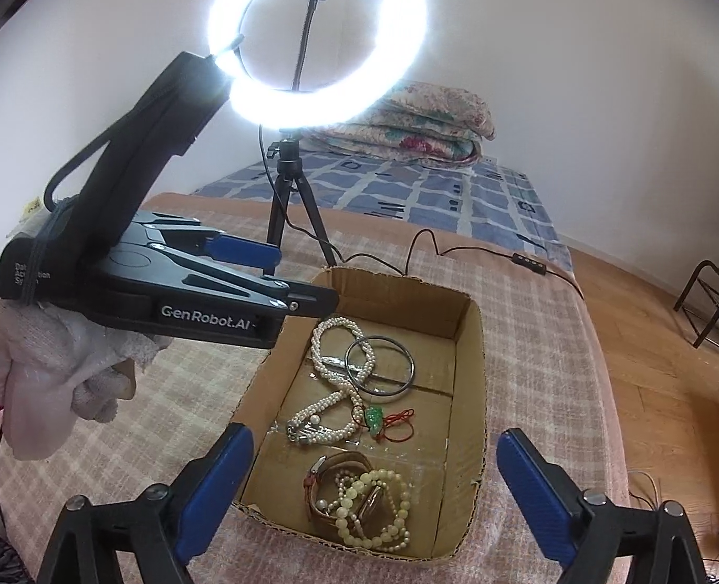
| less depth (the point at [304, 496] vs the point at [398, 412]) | point at [304, 496] |
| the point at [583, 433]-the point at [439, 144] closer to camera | point at [583, 433] |
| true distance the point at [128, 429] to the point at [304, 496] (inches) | 7.5 |
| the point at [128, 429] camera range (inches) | 9.3 |
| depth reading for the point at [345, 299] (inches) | 14.5 |
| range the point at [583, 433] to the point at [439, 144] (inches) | 41.6 |
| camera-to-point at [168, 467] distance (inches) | 8.5 |
